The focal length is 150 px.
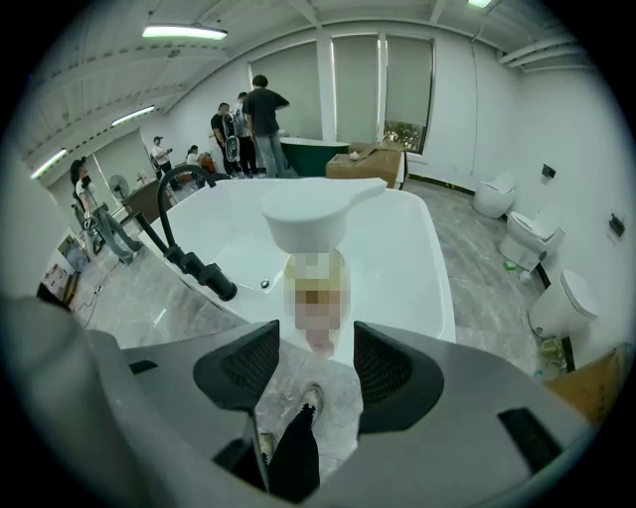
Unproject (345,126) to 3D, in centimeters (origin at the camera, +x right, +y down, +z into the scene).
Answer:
(45.5, -213.9, 210.2)

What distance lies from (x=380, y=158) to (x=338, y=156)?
23.62 inches

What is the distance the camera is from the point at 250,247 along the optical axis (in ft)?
3.268

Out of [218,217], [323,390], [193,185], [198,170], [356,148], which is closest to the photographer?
[198,170]

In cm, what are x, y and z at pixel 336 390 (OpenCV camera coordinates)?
(8.1, 63.8, 53.7)

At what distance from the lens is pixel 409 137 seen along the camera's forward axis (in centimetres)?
189.7

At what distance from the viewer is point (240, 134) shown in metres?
1.874

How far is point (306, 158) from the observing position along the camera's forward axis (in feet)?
6.876

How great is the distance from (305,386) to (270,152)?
2535 mm

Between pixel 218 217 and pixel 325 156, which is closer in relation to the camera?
pixel 218 217

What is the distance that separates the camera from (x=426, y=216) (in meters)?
0.455

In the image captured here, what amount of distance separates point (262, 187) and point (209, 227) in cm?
50.2

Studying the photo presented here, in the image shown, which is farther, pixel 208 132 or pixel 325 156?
pixel 208 132

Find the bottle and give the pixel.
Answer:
[315, 289]

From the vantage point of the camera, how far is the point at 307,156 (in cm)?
206.6

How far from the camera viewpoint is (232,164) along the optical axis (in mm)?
2515

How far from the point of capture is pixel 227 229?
1.035m

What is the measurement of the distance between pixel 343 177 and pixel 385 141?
62.80 inches
